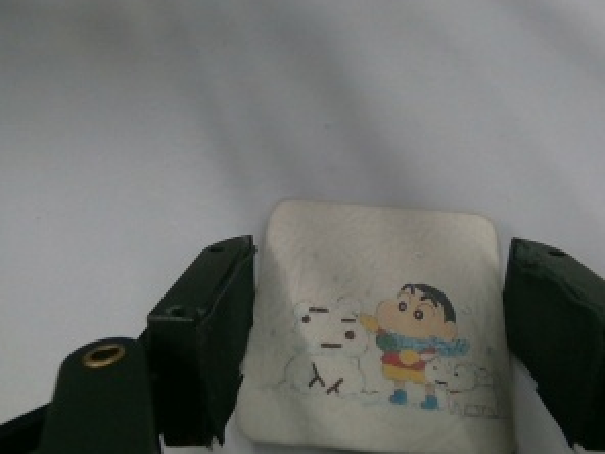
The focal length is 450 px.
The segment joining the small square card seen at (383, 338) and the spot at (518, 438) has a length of 3.3 centimetres.
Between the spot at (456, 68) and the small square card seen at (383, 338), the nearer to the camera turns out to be the small square card seen at (383, 338).
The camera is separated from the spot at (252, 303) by 8.8 centimetres.
